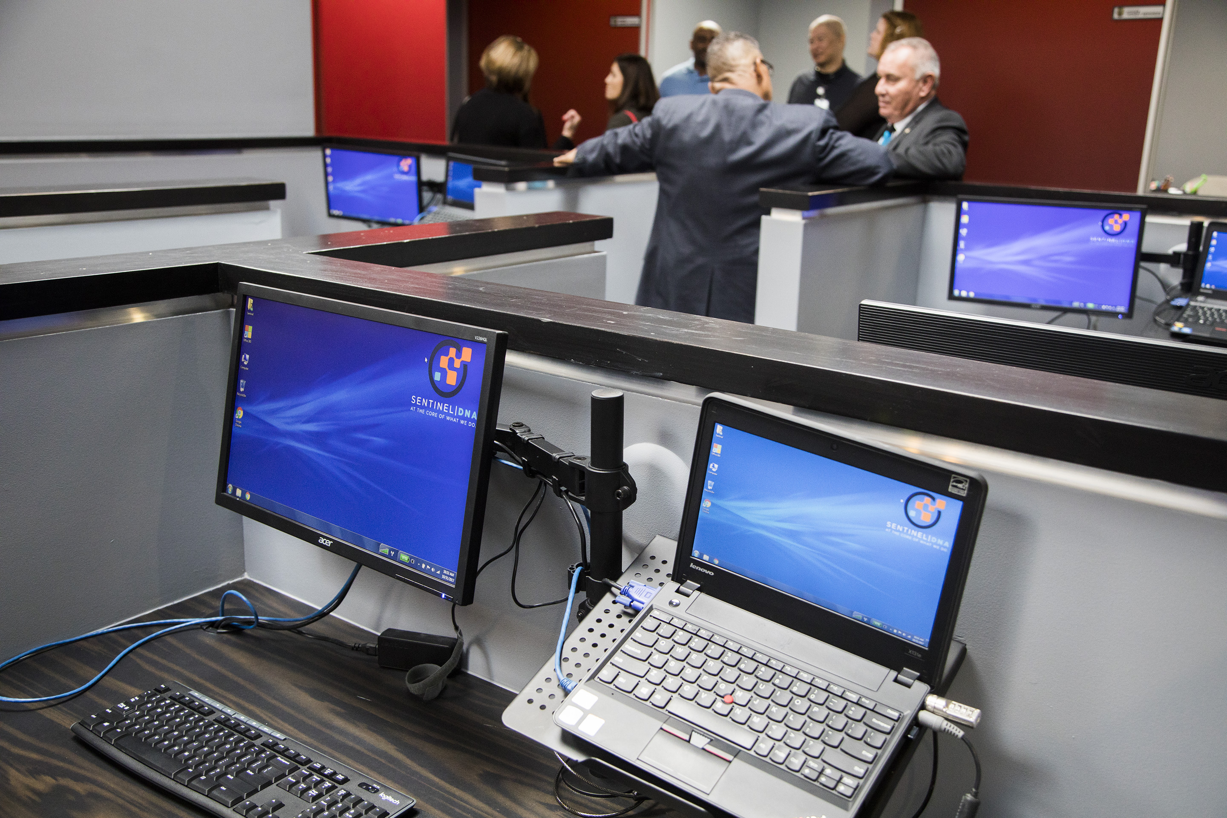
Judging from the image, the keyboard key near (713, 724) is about 0.09 m long.
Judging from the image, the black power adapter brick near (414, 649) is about 0.09 m long.
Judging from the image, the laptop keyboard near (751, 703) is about 0.27 m long.
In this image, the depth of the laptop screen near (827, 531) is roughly 1.33 m.
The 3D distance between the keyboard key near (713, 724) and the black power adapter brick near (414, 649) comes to 0.55 m.
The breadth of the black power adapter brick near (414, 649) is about 0.05 m.
